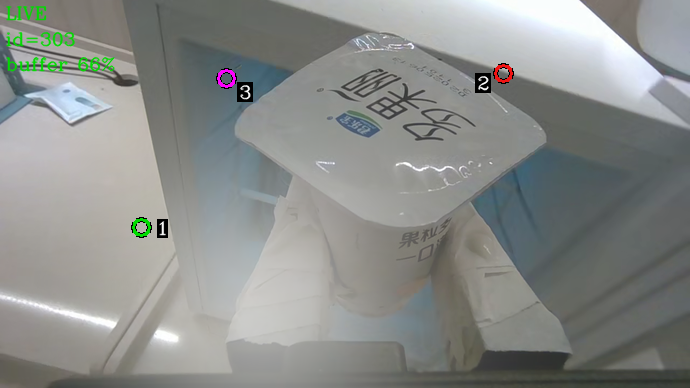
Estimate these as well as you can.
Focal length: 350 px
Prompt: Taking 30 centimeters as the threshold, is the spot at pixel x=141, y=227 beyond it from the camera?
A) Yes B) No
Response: A) Yes

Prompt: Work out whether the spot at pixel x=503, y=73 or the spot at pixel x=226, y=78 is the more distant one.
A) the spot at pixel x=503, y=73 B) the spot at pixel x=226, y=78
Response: B) the spot at pixel x=226, y=78

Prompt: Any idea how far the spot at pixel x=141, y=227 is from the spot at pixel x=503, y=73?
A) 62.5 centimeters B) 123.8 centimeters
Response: A) 62.5 centimeters

